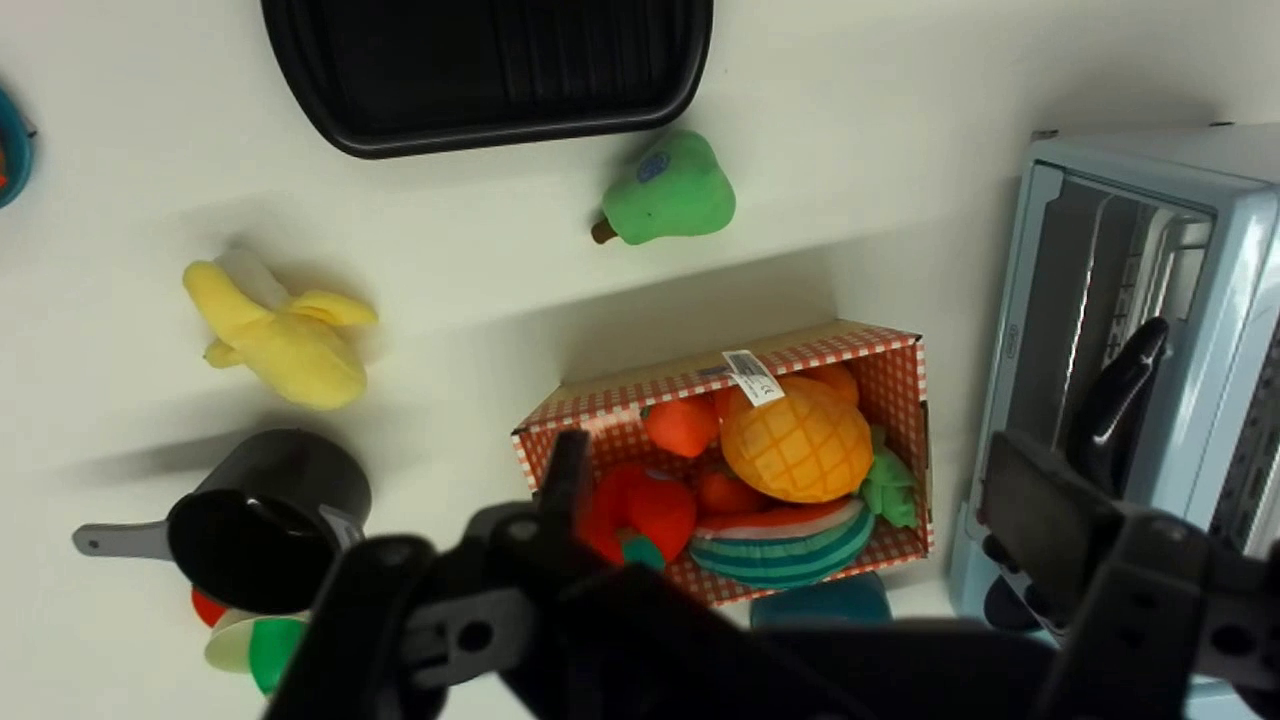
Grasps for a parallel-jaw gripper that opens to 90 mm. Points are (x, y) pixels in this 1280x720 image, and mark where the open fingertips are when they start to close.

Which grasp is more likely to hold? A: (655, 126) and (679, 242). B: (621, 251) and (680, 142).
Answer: A

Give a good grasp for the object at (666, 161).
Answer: [[644, 125], [668, 248]]

